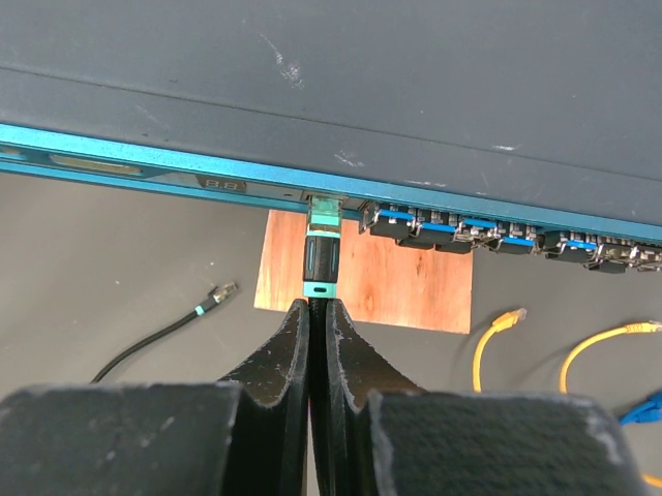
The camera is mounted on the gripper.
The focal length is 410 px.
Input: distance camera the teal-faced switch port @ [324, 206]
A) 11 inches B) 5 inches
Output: B
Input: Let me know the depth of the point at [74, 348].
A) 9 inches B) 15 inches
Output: B
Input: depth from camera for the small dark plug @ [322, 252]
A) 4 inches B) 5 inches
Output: B
